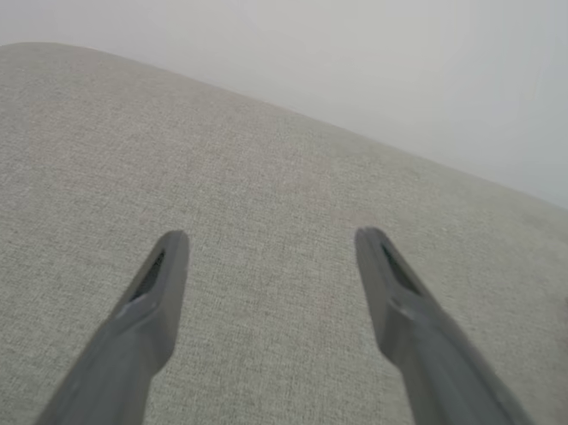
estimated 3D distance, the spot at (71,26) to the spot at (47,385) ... 0.539 metres
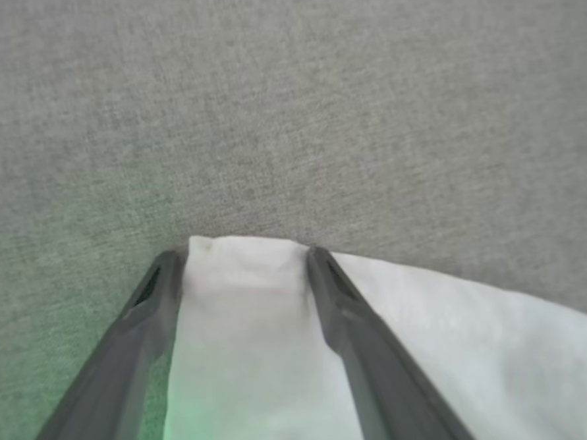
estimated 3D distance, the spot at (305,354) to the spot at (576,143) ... 0.127 metres
